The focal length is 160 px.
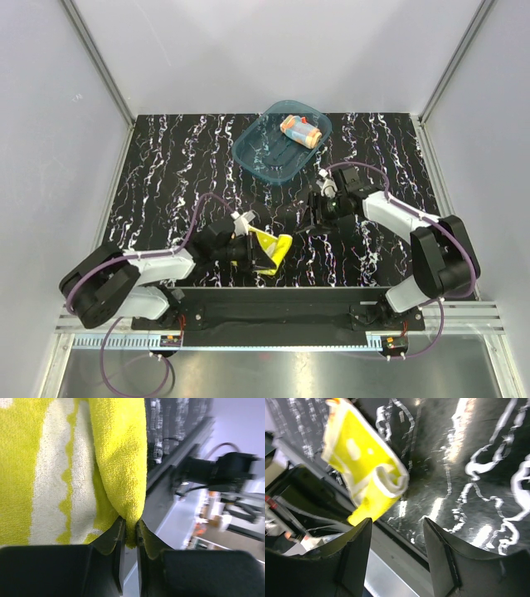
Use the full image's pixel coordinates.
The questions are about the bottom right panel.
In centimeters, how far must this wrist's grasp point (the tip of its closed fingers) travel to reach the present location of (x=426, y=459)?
8.2

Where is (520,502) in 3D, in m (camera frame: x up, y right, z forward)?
(-0.002, 0.106, 0.139)

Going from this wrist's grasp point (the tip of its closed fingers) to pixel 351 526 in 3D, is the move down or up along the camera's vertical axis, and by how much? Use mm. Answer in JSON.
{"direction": "down", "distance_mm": 21}

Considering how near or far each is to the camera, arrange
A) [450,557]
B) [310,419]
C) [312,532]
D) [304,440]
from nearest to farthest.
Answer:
1. [450,557]
2. [312,532]
3. [310,419]
4. [304,440]

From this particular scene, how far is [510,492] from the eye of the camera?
0.14 meters

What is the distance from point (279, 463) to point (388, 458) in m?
0.14

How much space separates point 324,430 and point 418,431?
23.2 cm

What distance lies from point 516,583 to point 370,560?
520 mm

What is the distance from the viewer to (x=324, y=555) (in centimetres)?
6.7

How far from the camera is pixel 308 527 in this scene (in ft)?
0.80

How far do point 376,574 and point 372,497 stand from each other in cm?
42.7

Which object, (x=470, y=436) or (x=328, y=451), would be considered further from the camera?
(x=328, y=451)

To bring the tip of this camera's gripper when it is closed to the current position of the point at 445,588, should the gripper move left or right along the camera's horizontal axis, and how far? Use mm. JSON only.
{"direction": "right", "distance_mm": 25}

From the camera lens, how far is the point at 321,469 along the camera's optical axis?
0.43 metres

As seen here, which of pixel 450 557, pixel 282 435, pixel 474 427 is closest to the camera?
pixel 450 557

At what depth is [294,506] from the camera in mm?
205

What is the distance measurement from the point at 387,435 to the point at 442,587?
18.4 cm

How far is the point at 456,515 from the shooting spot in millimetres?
194

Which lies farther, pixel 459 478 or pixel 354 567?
pixel 459 478

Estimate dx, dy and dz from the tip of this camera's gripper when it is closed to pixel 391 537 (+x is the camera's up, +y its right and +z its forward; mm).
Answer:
(-62, -14, 195)

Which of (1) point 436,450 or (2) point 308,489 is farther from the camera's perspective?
(2) point 308,489

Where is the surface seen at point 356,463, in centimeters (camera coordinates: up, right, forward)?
(6.0, -7.3, 27.5)

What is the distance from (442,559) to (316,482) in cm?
21.4

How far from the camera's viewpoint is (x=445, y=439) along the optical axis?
0.16 metres

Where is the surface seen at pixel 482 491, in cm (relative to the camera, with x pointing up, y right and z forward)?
(0.8, 8.2, 15.9)

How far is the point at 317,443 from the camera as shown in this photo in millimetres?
375

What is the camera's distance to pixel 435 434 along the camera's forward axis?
164 millimetres
